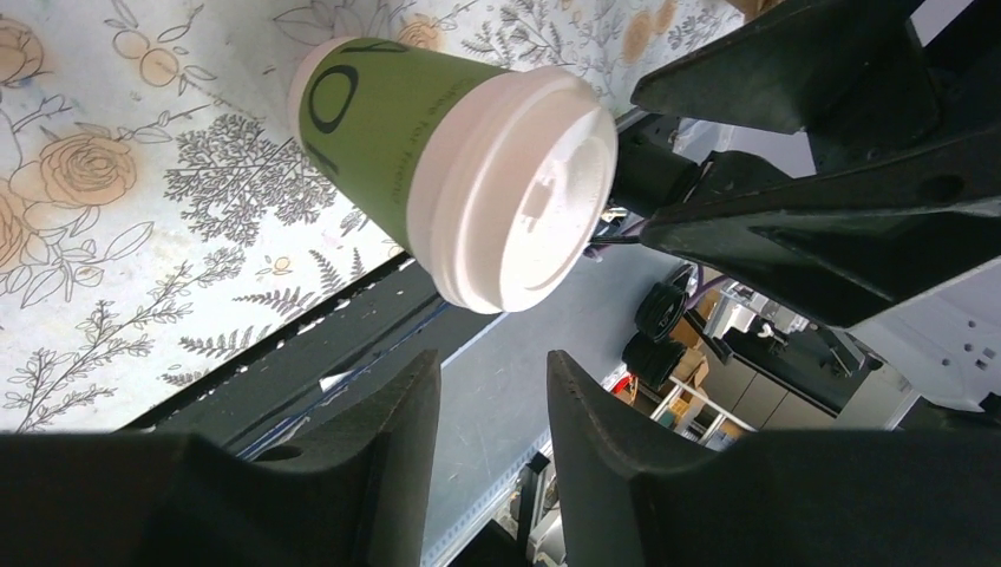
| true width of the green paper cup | 3 inches |
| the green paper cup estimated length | 5 inches |
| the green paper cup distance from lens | 6 inches |
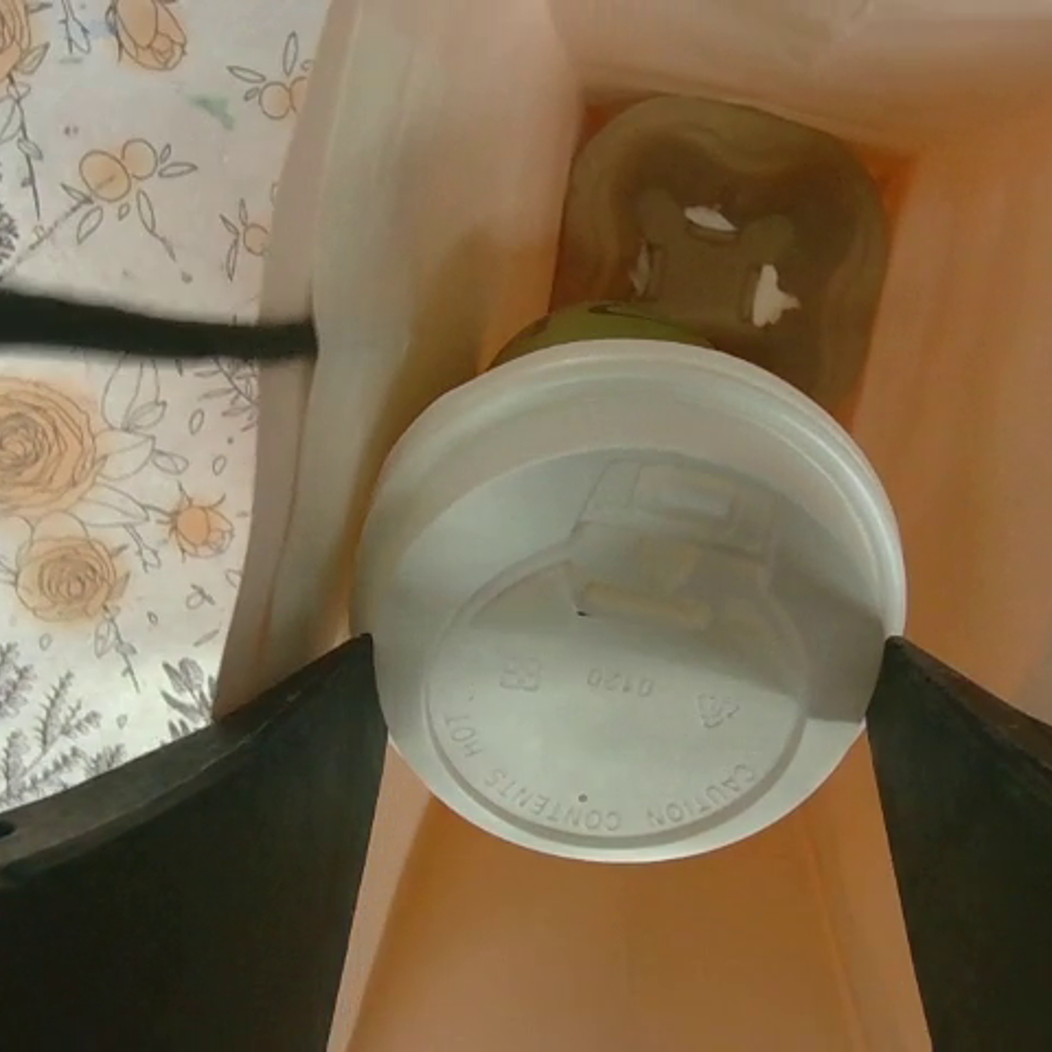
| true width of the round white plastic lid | 3 inches |
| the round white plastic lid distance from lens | 5 inches |
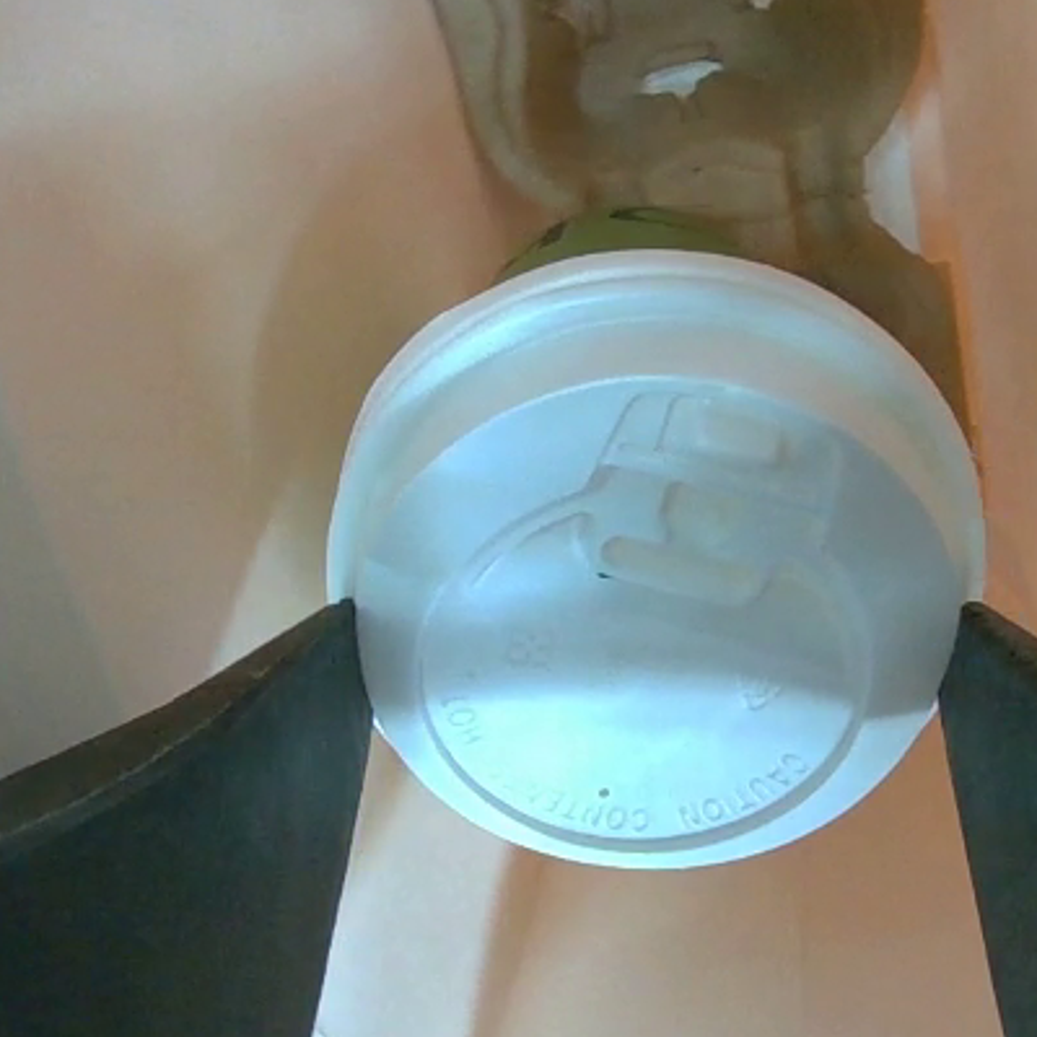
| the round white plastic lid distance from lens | 5 inches |
